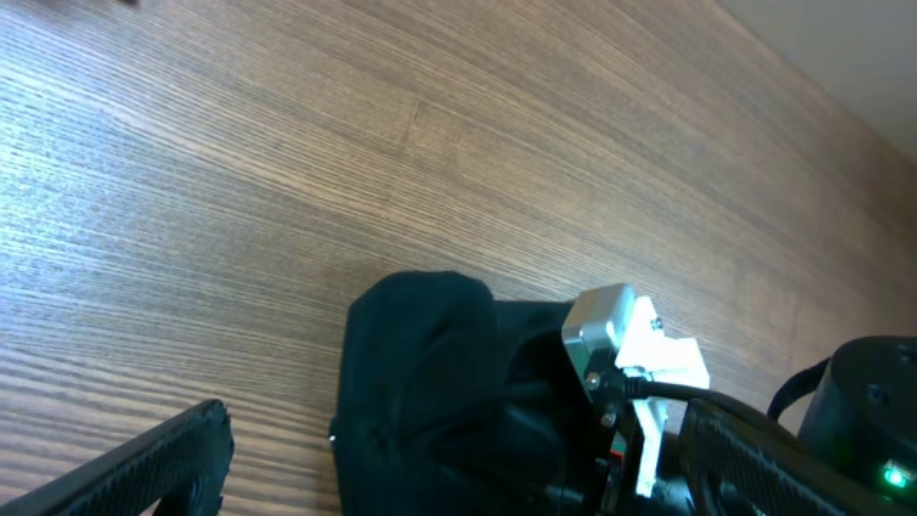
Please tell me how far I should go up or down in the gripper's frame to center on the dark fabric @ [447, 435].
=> Down by 118 mm.
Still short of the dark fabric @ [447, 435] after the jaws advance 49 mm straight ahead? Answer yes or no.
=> Yes.
